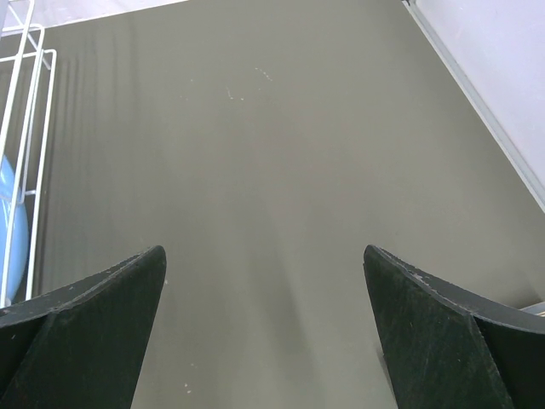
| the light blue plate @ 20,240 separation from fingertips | 25.9 cm. |
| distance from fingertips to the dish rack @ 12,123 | 37.2 cm. |
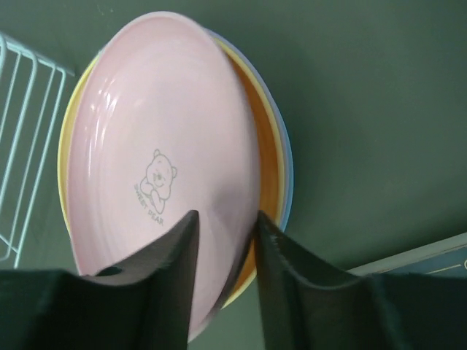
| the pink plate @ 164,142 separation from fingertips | 7.1 cm. |
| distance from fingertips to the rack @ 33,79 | 29.6 cm. |
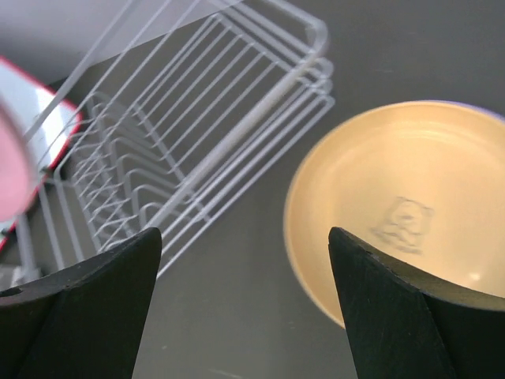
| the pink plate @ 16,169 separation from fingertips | 19.5 cm. |
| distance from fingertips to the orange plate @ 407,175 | 19.1 cm. |
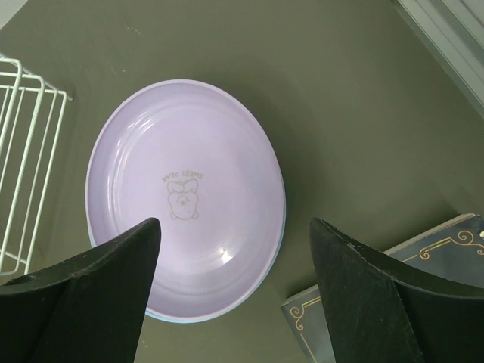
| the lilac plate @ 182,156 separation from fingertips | 13.6 cm. |
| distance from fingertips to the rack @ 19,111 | 38.4 cm. |
